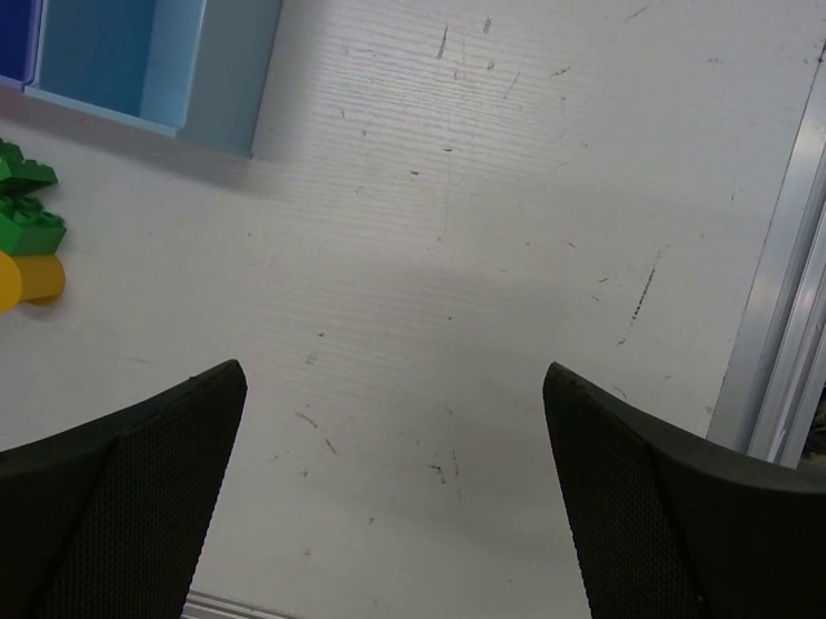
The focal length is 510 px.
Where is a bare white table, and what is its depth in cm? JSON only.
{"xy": [452, 258], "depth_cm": 28.8}
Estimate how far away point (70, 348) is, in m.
0.326
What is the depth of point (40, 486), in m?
0.069
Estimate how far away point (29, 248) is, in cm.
29.5
